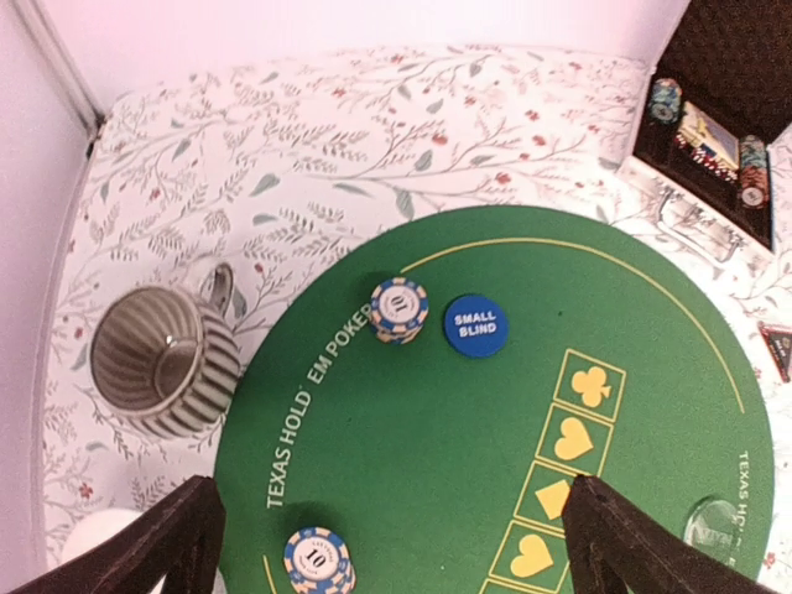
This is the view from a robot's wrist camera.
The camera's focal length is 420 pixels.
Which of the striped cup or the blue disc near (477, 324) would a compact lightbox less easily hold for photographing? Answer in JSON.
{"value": "the striped cup"}
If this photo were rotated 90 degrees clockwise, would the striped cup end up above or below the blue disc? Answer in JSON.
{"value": "above"}
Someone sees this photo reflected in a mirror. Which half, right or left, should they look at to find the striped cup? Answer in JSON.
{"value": "right"}
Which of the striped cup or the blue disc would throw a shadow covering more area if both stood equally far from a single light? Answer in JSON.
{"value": "the striped cup"}
